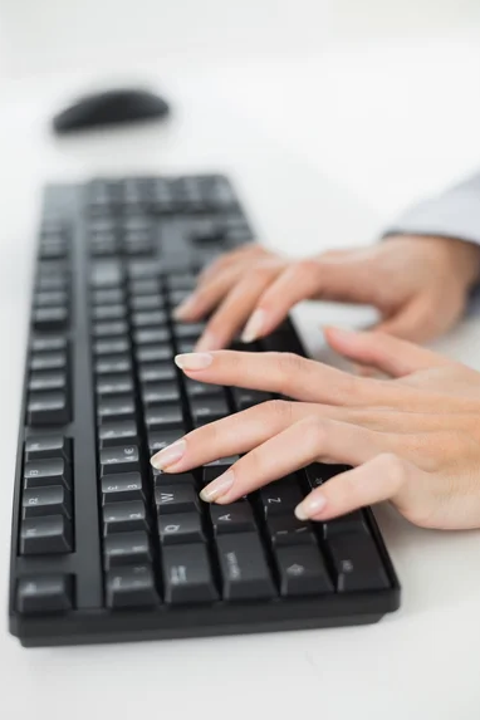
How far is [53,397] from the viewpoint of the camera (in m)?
0.50

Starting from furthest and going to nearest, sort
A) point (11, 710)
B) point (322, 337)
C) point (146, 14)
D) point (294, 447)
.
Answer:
point (146, 14), point (322, 337), point (294, 447), point (11, 710)

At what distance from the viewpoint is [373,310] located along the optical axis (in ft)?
2.16

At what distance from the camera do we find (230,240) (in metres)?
0.71

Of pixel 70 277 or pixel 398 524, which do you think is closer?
pixel 398 524

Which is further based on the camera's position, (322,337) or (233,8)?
(233,8)

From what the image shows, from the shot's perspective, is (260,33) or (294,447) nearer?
(294,447)

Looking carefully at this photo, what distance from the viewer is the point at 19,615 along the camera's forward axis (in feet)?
1.18

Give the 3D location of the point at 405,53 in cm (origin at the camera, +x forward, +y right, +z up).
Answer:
(124, 22, 40)

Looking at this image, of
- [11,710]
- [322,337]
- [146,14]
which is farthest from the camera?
[146,14]

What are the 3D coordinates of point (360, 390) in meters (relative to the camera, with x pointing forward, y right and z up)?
(0.49, 0.06, -0.02)

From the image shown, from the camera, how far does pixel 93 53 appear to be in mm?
1553

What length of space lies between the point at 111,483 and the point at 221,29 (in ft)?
4.25

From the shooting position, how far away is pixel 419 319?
611 mm

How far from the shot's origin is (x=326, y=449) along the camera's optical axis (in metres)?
0.42

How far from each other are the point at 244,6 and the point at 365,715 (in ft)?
4.53

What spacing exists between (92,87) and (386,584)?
2.76 ft

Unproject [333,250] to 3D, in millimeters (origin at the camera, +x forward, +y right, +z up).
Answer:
(678, 67, 78)

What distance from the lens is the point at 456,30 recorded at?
1.42m

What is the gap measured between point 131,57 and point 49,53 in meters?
0.13

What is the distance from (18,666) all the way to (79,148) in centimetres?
71

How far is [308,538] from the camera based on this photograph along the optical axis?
0.39 meters

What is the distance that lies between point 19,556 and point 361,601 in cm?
14
